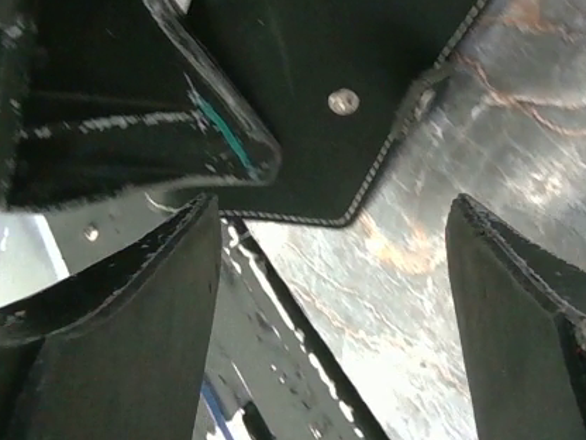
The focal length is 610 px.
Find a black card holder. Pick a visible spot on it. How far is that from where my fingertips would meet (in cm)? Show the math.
Where the fingertips would meet: pixel (332, 206), depth ≈ 15.0 cm
Black card holder: pixel (335, 7), depth ≈ 16.0 cm
Ahead = object depth - fingertip depth = 16.0 - 15.0 = 1.0 cm
Right of the fingertips ≈ 0.1 cm
Down from the fingertips ≈ -5.1 cm
Total distance = √(ahead² + right² + down²) = √(1.0² + 0.1² + (-5.1)²) = 5.2 cm
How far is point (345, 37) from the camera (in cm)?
16.7
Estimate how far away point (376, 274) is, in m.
0.21
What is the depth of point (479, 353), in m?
0.11
